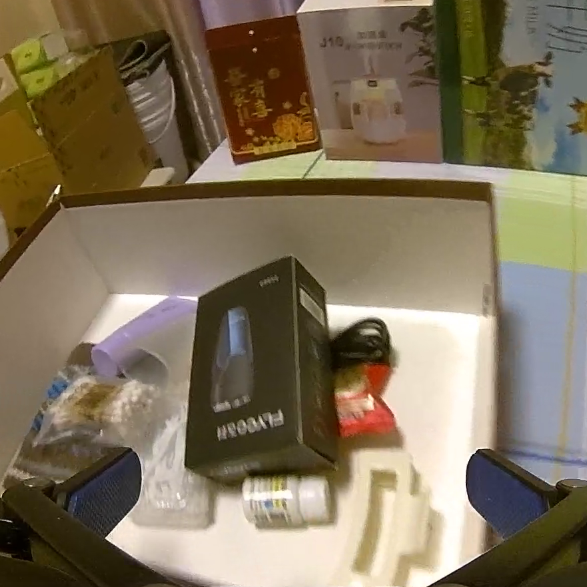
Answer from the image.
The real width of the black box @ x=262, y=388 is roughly 3 in.
